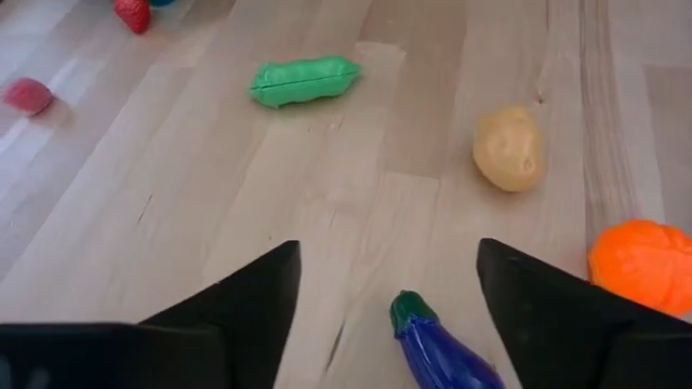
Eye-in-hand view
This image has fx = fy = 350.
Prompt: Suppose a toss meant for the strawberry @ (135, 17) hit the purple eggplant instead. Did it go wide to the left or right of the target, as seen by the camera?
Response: Right.

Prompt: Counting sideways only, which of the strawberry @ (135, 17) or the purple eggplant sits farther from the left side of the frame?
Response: The purple eggplant.

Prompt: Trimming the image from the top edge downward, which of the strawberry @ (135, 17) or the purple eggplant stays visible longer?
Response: The purple eggplant.

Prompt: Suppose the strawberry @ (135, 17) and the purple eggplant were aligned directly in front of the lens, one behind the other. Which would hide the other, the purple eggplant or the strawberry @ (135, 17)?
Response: The purple eggplant.

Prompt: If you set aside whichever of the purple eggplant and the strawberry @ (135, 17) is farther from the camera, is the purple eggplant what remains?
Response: Yes.

